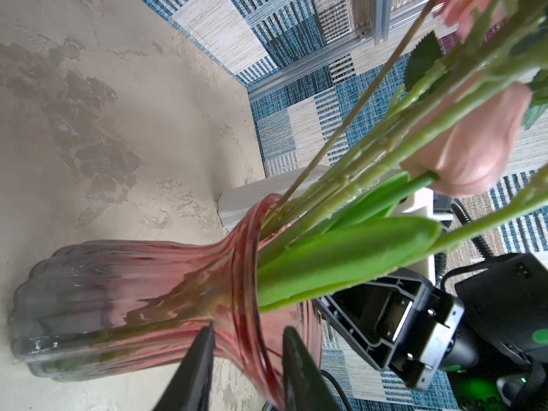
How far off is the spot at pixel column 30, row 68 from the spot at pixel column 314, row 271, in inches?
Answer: 12.4 in or so.
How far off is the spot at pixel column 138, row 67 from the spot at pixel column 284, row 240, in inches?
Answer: 14.9 in or so.
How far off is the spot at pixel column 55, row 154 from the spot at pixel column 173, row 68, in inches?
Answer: 10.9 in or so.
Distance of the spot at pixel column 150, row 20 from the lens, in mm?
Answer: 388 mm.
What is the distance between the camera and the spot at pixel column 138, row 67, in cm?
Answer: It's roughly 34.2 cm from the lens.
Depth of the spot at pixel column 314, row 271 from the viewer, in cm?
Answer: Maybe 9.7 cm.
